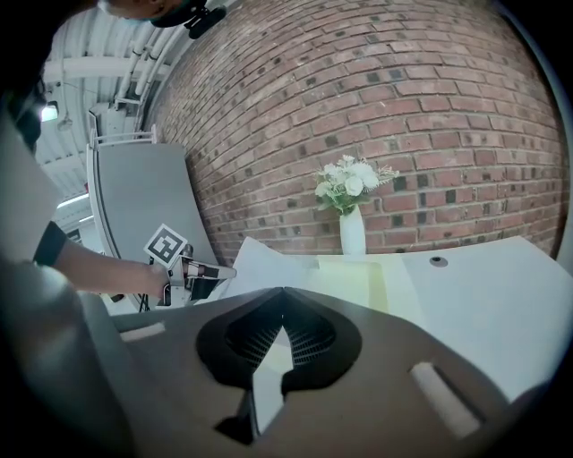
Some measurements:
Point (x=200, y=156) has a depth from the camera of 0.679 m.
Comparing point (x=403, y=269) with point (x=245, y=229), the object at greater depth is point (x=245, y=229).
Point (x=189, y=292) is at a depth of 0.231 m.
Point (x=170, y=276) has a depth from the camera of 0.191 m.
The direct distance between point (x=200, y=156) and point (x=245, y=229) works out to 0.533 m.
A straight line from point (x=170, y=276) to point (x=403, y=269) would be 0.484 m long.
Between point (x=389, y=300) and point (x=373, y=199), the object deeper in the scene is point (x=373, y=199).
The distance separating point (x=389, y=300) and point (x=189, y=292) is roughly 0.400 m.
